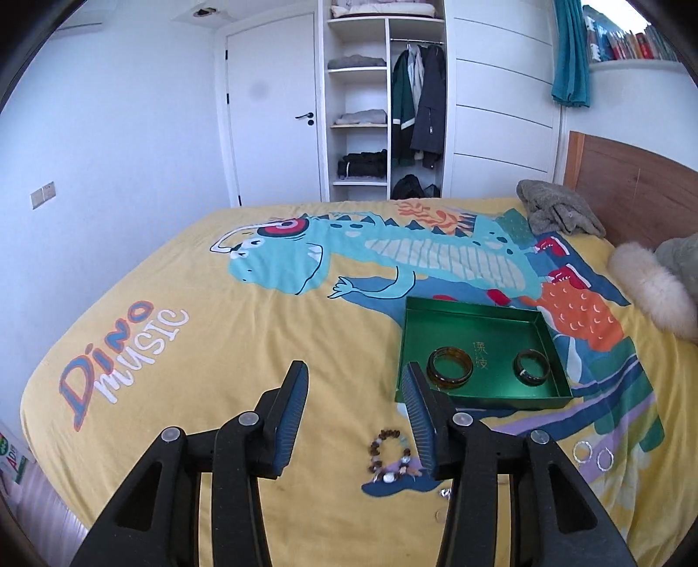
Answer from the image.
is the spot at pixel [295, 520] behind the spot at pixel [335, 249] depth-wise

No

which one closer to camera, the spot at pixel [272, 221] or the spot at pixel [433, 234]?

Out of the spot at pixel [272, 221] and the spot at pixel [433, 234], closest to the camera is the spot at pixel [433, 234].

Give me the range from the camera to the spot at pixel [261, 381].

The camera sees the spot at pixel [261, 381] at a depth of 40.1 cm.

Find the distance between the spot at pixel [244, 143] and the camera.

The spot at pixel [244, 143] lies at roughly 196.4 cm from the camera.

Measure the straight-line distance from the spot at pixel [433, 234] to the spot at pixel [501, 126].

The estimated distance from the spot at pixel [501, 126] to the spot at pixel [433, 234] is 101.5 cm.

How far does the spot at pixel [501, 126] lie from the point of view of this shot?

The distance between the camera and the spot at pixel [501, 126] comes out to 113.6 cm.

